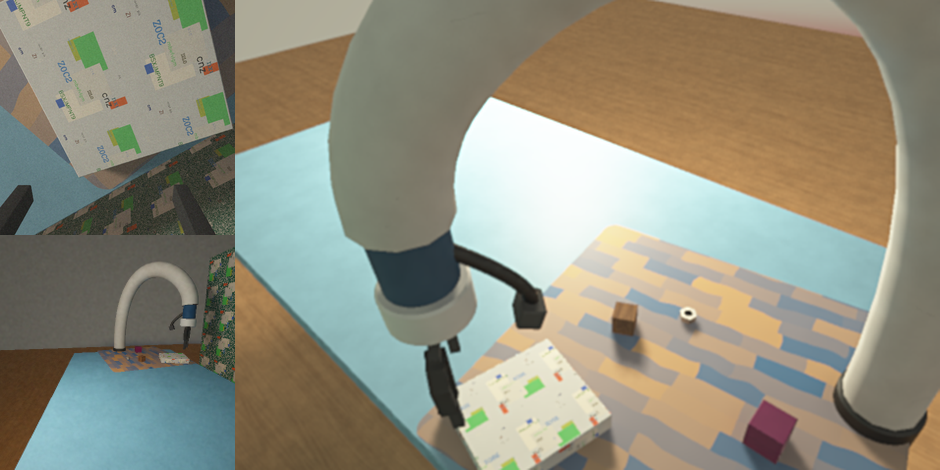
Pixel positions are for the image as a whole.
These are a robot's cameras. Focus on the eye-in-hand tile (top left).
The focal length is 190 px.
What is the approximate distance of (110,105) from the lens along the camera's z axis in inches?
5.68

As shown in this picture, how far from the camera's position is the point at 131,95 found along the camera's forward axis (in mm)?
141

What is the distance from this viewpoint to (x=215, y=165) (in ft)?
1.56

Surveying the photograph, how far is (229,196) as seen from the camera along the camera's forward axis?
383 millimetres

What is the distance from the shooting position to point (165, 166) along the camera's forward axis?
600mm

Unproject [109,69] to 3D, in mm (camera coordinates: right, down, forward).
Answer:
(-5, -34, 136)

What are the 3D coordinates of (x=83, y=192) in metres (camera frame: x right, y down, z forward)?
(-0.036, 0.077, 0.200)

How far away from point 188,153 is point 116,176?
0.45 m

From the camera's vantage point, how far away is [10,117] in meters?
0.18

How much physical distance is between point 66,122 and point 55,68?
0.04m

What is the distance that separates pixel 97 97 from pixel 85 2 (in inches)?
2.42

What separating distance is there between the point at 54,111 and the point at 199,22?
11.8 cm

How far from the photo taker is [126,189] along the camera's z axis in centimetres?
62.8

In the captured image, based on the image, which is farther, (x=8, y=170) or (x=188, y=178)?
(x=188, y=178)

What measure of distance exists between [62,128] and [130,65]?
0.07 m

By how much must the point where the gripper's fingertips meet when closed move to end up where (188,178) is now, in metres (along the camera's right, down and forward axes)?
(0.191, 0.114, 0.388)

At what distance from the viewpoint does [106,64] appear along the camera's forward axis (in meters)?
0.14

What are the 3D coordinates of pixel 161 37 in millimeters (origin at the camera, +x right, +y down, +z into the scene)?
(29, -53, 127)

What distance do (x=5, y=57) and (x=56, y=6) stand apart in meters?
0.07

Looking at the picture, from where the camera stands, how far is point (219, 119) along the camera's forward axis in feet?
0.47

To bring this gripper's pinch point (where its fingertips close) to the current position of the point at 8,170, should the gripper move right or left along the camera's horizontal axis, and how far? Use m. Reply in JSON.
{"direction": "left", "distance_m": 0.101}
